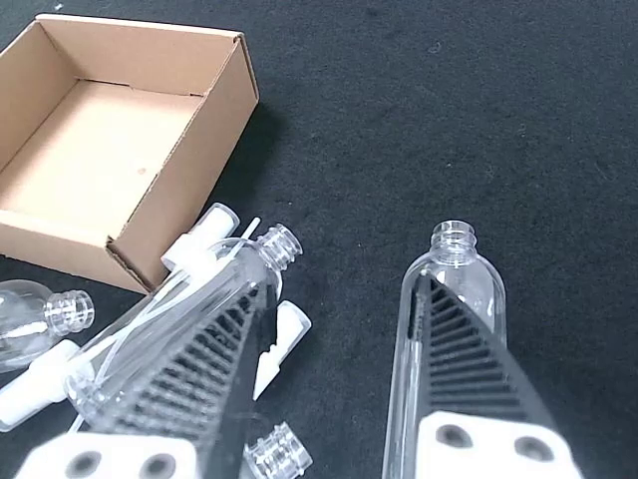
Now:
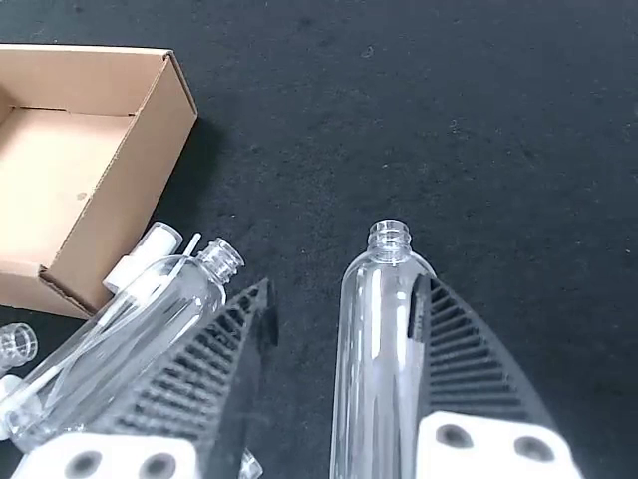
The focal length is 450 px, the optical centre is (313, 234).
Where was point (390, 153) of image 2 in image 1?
[454, 152]
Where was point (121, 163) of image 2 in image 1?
[188, 142]
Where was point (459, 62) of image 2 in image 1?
[531, 64]
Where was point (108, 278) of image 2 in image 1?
[166, 255]
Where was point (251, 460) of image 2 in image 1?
[300, 449]
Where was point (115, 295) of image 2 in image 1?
[171, 273]
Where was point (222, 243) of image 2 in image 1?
[283, 230]
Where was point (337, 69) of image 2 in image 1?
[402, 63]
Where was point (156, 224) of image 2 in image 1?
[215, 204]
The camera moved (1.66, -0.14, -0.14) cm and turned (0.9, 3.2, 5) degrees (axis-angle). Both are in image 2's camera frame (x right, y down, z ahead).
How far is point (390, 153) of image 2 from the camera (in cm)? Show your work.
Same point in image 1: (454, 152)
Lens distortion: small
With the camera's turn undone = (454, 152) rotated by (-0.9, -3.2, -5) degrees = (419, 150)
Disparity in x = 419 - 390 = 29 px
Pixels from centre = 419 - 313 = 106 px
Depth = (focal length * move right - pixels from centre * move ahead) / disparity = (450 * 1.66 - 106 * (-0.14)) / 29 = (747 - (-14.84)) / 29 = 761.84 / 29 = 26.3 cm
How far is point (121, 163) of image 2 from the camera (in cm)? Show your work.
Same point in image 1: (188, 142)
Lens distortion: small
With the camera's turn undone = (188, 142) rotated by (-0.9, -3.2, -5) degrees = (154, 160)
Disparity in x = 154 - 121 = 33 px
Pixels from centre = 154 - 313 = -159 px
Depth = (focal length * move right - pixels from centre * move ahead) / disparity = (450 * 1.66 - (-159) * (-0.14)) / 33 = (747 - 22.26) / 33 = 724.74 / 33 = 22.0 cm
